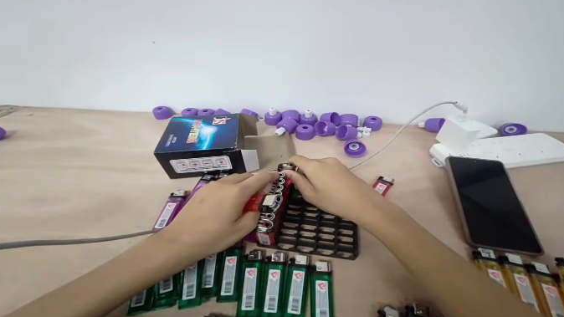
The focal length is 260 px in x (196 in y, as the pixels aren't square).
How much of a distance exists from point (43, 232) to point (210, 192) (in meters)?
0.281

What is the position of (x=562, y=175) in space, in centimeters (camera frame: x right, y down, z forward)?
(45.8, 3.5, 42.4)

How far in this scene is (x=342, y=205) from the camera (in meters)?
0.289

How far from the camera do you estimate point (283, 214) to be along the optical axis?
0.375 metres

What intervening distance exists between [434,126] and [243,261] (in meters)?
0.461

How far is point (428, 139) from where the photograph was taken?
50.7 cm

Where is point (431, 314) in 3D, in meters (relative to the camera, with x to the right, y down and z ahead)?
(0.144, 0.194, 0.277)

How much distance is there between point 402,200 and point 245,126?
12.38 inches

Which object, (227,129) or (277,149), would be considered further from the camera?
(277,149)

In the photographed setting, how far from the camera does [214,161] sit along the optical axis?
0.407m

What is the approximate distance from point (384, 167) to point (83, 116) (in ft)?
2.230

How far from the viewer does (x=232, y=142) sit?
0.389m

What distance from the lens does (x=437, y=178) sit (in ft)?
1.398

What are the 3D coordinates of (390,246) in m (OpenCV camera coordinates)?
(0.103, 0.108, 0.261)

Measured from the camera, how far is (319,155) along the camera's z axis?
472 millimetres

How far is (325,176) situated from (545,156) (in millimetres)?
416

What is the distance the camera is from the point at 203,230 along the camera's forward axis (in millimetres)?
257

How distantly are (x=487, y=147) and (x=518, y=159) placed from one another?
48 millimetres

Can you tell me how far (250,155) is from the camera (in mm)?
403
